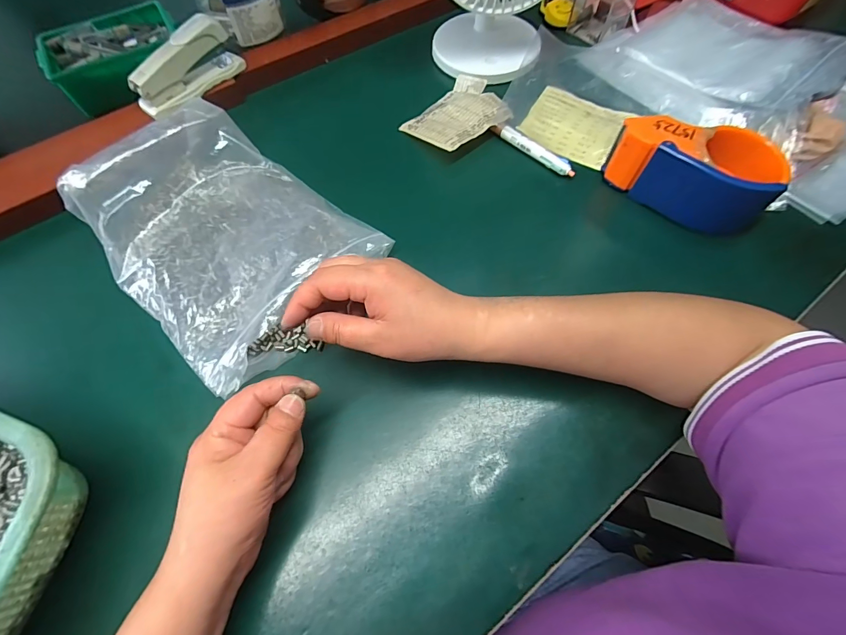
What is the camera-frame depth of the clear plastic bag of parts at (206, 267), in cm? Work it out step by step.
Opposite edges: (103, 149), (288, 359)
Actual size parallel to the image plane ≈ 24.8 cm
Size in pixels = √((288 − 103)² + (359 − 149)²) = 280 px
Focal length ≈ 380 px
Distance from the camera = focal length × actual size ÷ size in pixels = 380 × 24.8 ÷ 280 = 33.7 cm
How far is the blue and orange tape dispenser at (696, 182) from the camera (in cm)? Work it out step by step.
Opposite edges: (622, 124), (780, 196)
Actual size parallel to the image plane ≈ 16.6 cm
Size in pixels = √((780 − 622)² + (196 − 124)²) = 174 px
Distance from the camera = focal length × actual size ÷ size in pixels = 380 × 16.6 ÷ 174 = 36.3 cm
